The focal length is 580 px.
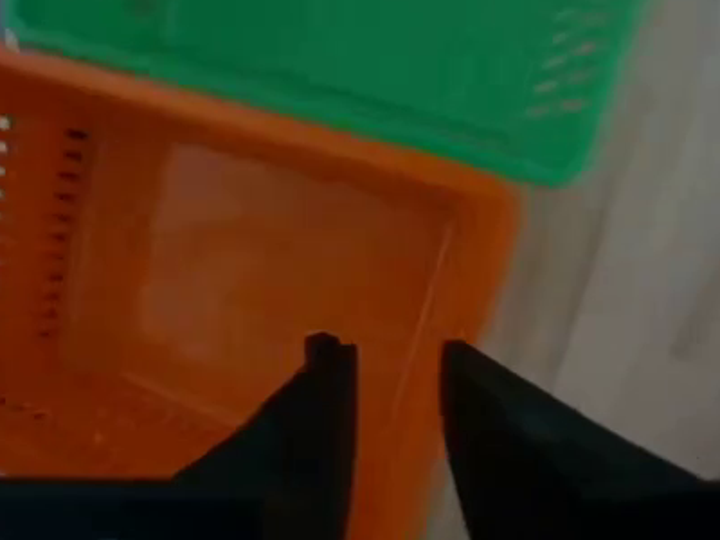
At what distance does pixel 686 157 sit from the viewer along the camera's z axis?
0.163 meters

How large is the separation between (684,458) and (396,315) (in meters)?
0.096

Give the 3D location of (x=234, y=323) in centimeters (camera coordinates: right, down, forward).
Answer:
(-4.1, 1.8, 19.1)

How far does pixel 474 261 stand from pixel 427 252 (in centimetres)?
4.6

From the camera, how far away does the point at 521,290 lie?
0.573 ft

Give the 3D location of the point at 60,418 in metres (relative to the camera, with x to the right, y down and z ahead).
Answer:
(-0.094, 0.047, 0.180)

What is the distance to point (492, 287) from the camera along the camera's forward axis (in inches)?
5.09

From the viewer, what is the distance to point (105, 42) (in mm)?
172

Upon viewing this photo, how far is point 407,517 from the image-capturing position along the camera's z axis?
0.146 meters

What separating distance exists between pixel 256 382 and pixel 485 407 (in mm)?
123

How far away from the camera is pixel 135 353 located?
0.658 feet

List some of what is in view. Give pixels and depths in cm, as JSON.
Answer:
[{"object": "orange basket", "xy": [173, 283], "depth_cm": 19.5}]

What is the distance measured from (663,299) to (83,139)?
0.186 m

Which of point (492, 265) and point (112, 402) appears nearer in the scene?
point (492, 265)

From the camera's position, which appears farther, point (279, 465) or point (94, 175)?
point (94, 175)

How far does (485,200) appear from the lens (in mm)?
125

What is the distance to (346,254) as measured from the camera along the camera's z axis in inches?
7.15
